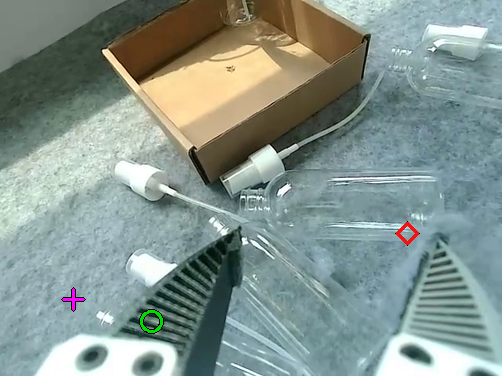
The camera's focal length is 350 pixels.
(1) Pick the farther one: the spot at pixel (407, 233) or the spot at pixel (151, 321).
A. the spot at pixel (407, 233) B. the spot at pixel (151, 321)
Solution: A. the spot at pixel (407, 233)
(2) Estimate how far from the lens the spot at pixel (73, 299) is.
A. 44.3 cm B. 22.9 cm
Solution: B. 22.9 cm
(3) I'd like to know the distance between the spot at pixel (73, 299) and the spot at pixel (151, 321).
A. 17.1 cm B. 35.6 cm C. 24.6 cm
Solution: A. 17.1 cm
